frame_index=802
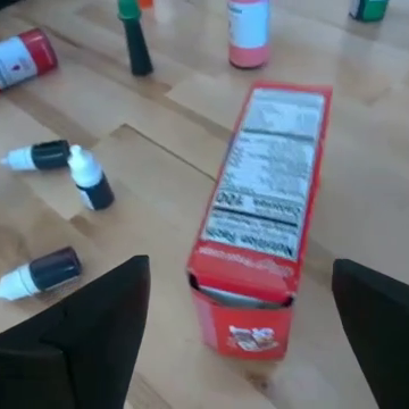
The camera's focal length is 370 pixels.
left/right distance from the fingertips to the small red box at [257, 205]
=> Right 0.009 meters
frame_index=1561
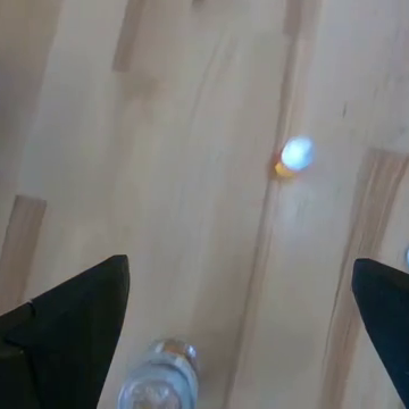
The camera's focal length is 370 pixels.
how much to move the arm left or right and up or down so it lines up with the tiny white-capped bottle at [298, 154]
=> Right 0.040 meters, up 0.014 meters
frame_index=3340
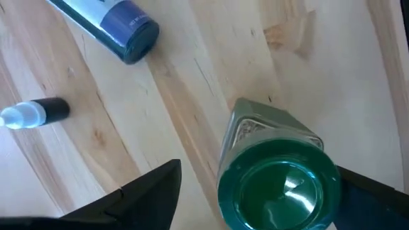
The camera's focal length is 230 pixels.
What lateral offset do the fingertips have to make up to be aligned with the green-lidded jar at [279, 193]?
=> Right 0.007 meters
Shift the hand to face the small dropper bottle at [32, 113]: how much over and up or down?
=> Left 0.144 meters, up 0.014 meters
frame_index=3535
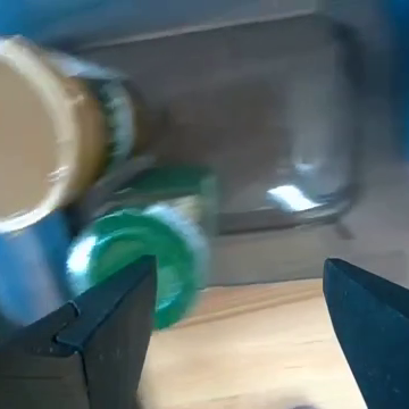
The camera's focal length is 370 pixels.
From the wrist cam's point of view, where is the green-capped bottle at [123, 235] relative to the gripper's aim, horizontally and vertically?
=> Left 0.038 meters, up 0.006 meters
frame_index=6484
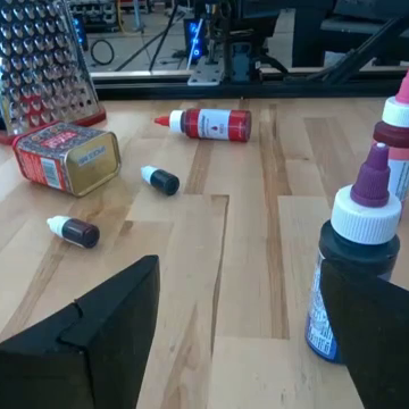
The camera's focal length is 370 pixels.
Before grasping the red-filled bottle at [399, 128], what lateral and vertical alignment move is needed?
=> Right 0.123 meters, up 0.020 meters
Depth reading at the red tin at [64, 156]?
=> Approx. 0.329 meters
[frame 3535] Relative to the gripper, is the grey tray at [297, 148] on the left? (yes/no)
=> No
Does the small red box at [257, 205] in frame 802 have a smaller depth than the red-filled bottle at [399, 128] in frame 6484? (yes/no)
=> Yes
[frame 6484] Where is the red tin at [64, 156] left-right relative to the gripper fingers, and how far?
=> Left 0.140 meters
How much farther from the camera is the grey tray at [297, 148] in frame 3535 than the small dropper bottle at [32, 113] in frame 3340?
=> 0.066 meters
